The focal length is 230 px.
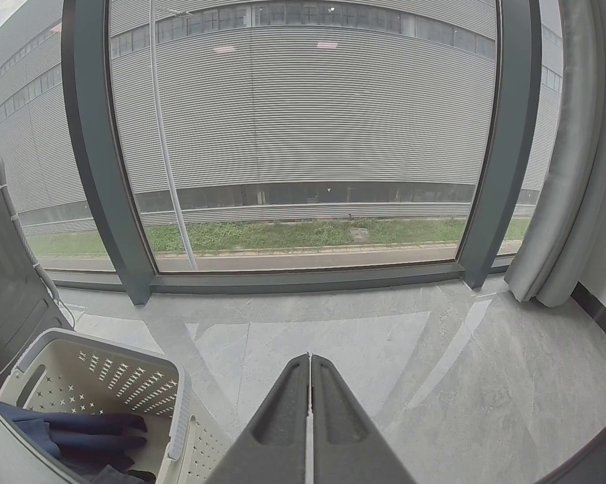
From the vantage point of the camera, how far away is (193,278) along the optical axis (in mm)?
928

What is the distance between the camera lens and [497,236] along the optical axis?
2.490ft

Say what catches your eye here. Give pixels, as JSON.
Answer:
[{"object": "basket", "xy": [102, 372]}, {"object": "light curtain", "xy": [586, 161]}]

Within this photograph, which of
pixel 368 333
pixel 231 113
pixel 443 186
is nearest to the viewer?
pixel 231 113

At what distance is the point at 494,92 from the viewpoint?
0.619 meters

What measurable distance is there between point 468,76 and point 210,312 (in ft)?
4.347

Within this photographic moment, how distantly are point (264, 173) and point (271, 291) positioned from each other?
0.467 meters

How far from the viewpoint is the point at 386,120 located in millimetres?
690

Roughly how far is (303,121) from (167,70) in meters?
0.486

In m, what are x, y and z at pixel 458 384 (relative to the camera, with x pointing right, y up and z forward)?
(0.468, -0.434, 0.540)

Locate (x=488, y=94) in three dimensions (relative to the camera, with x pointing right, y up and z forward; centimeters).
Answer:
(71.9, 56.7, 62.8)

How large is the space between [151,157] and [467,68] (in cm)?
119.6

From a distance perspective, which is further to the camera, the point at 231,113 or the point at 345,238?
the point at 345,238

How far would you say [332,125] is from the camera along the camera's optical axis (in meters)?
0.695

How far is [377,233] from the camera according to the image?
91.6cm

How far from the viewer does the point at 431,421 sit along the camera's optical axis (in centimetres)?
46.4

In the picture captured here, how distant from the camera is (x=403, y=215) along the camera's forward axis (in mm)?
879
